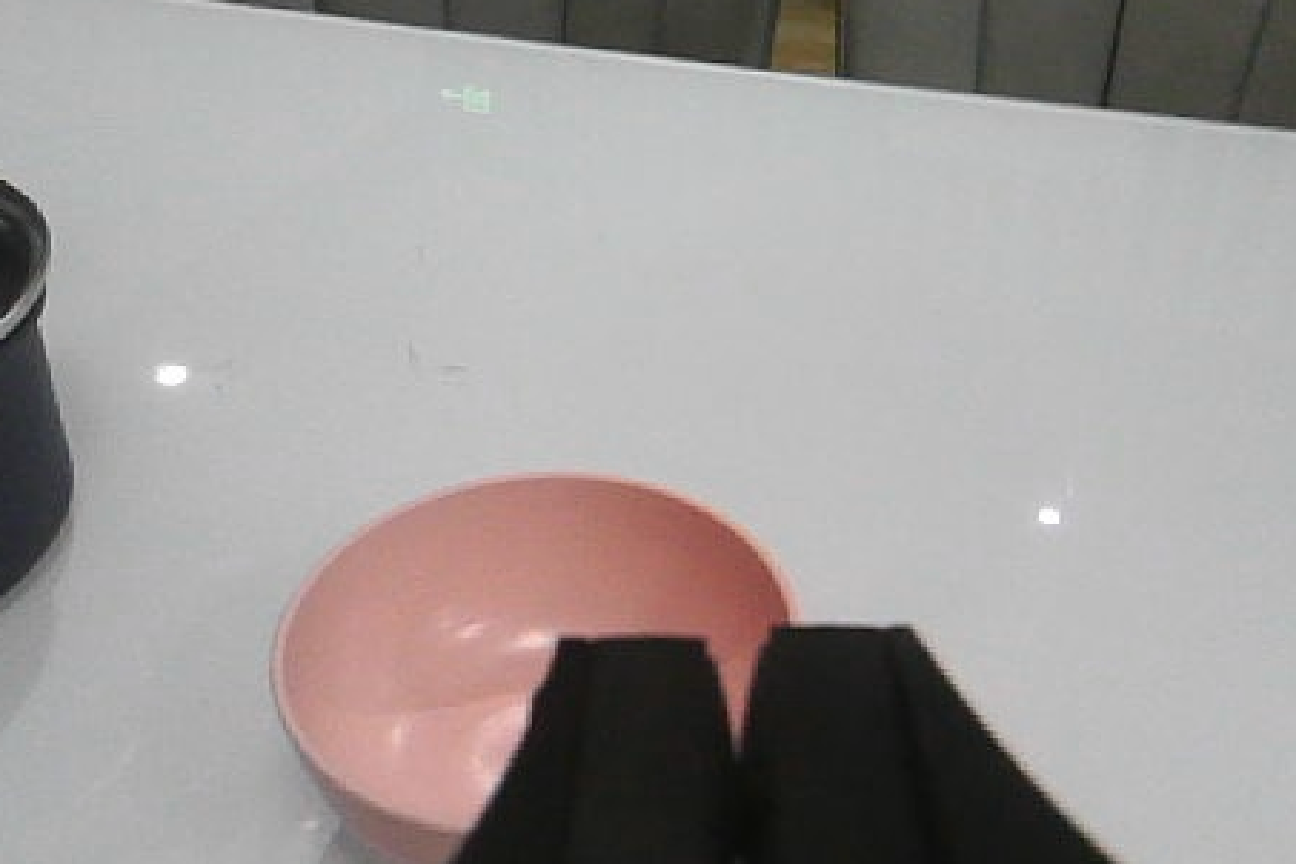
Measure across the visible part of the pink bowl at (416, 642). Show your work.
Actual size ≈ 13.2 cm
Edge pixels: (299, 745), (736, 533)
Size in the image = √((736 − 299)² + (745 − 533)²) = 486 px
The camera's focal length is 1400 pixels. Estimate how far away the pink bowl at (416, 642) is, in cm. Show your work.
Distance from the camera = focal length × actual size ÷ size in the image = 1400 × 13.2 ÷ 486 = 38.0 cm
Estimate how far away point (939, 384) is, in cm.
57.6
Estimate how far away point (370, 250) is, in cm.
66.5
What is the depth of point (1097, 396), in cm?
57.0
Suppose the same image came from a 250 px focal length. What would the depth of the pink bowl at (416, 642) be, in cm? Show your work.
Distance from the camera = focal length × actual size ÷ size in the image = 250 × 13.2 ÷ 486 = 6.8 cm
